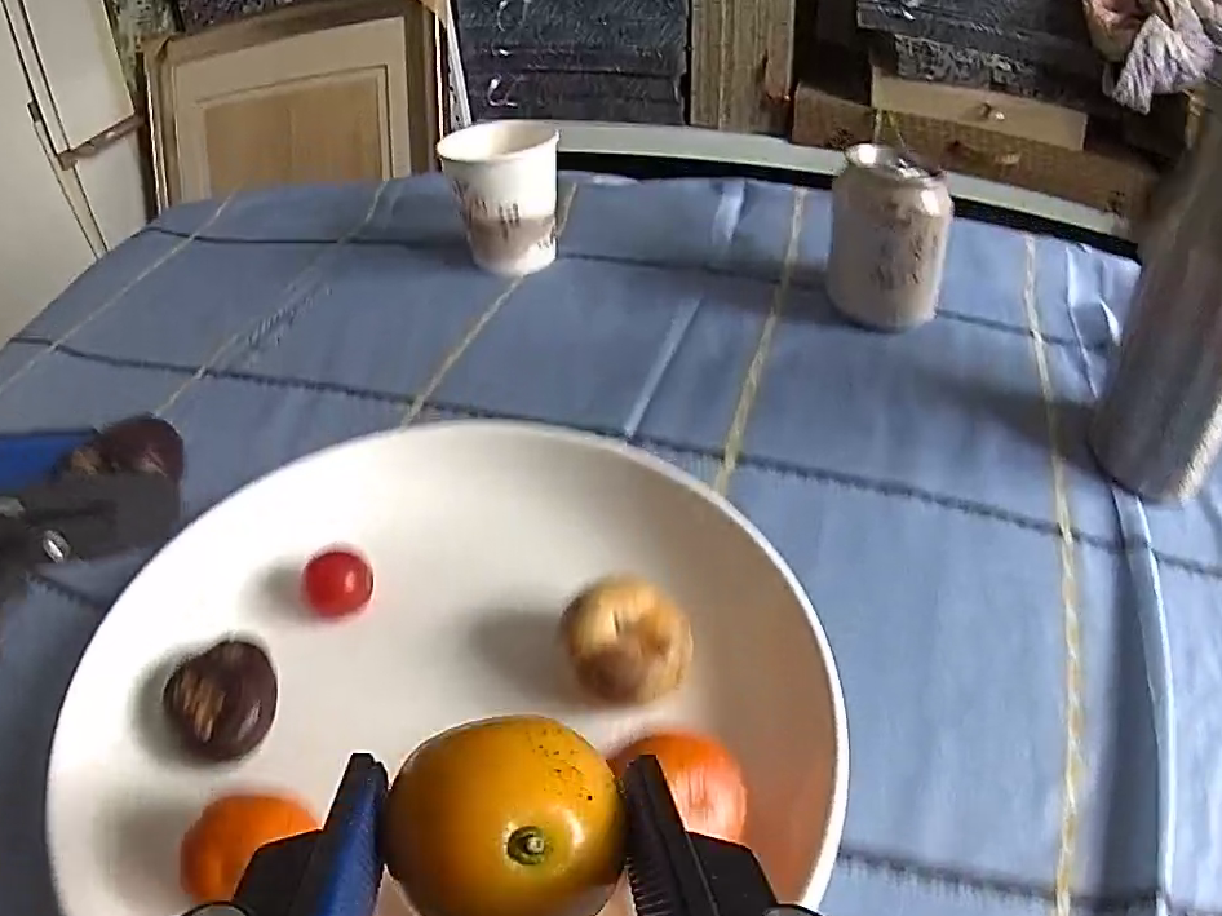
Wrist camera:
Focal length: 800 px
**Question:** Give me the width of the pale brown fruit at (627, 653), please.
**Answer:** Close to 3.9cm.

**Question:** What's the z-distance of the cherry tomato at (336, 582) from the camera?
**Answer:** About 28.3cm from the camera.

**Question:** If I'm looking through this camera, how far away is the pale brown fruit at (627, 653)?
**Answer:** Depth: 23.8cm.

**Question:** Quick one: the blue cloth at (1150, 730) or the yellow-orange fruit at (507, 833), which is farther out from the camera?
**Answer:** The blue cloth.

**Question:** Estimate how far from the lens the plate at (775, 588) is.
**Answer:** 25.0cm, roughly.

